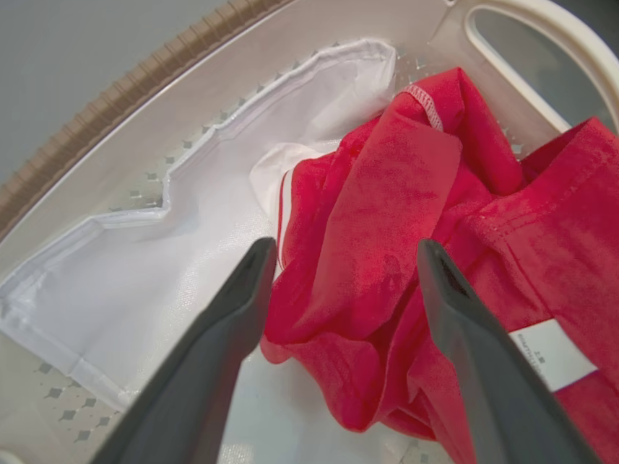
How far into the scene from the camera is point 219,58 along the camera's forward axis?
16.1 cm

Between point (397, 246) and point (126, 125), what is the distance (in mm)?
131

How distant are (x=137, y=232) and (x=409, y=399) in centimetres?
16.4

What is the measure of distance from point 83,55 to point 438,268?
36.7cm

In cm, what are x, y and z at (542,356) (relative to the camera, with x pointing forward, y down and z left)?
(14.0, 5.3, -9.9)

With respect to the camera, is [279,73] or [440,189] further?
[279,73]

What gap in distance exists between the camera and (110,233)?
0.187 meters

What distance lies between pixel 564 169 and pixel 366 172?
0.097 m

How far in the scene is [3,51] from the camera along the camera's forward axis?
0.320 meters

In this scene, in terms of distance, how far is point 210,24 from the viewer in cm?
14.2

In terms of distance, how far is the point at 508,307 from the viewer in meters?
0.154

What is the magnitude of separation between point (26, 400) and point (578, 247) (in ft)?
0.846

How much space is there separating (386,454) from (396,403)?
7.4cm

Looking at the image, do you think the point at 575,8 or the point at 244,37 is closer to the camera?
the point at 244,37

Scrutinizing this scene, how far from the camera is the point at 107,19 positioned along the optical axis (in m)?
0.323

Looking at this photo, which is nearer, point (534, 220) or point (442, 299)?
point (442, 299)

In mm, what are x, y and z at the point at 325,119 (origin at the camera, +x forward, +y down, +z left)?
(236, -76, -11)

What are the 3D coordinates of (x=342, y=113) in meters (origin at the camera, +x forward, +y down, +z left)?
(0.234, -0.080, -0.023)

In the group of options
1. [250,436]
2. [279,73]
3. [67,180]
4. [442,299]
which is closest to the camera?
[442,299]

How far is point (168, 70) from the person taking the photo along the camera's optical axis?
148mm

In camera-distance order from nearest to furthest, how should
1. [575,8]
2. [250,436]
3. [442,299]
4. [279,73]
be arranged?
[442,299] → [279,73] → [250,436] → [575,8]

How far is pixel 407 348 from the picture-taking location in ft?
0.512

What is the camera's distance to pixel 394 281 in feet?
0.518
